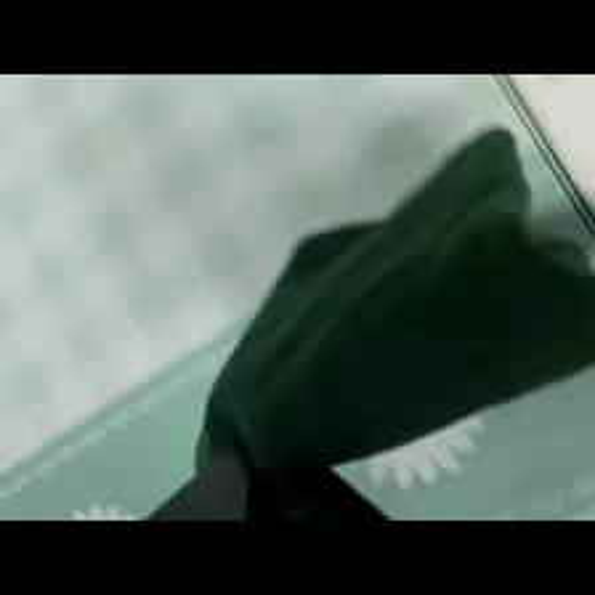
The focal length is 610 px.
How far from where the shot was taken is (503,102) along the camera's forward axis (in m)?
0.444

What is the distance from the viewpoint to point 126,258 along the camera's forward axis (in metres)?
0.557

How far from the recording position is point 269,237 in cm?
51.5

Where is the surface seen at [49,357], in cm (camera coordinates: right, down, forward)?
(-20.2, 2.6, 58.9)

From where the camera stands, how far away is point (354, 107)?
1.576 feet

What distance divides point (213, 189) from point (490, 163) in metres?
0.225

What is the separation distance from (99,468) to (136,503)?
0.163ft

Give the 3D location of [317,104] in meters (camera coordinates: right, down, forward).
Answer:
(0.048, -0.182, 0.490)

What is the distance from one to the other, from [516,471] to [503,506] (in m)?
0.029

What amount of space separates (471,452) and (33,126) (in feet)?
1.628

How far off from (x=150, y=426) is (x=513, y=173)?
370 mm

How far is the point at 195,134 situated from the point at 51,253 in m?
0.181

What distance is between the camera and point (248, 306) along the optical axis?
0.522 metres

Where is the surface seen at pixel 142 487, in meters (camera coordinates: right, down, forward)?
(-0.109, 0.147, 0.570)

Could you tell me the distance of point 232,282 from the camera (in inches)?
20.76

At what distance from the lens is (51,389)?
0.591m

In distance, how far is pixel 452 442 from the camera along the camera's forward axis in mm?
475

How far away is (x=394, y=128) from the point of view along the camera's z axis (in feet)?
1.546
